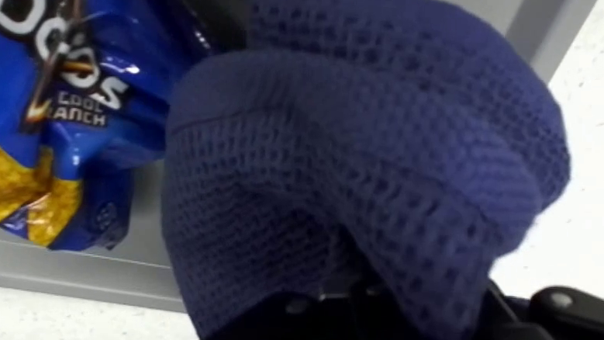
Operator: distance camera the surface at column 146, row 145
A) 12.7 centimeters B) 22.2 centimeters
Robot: B) 22.2 centimeters
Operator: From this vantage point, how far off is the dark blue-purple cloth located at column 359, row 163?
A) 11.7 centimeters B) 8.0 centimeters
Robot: A) 11.7 centimeters
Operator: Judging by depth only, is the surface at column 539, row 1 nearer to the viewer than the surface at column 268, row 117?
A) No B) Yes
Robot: A) No
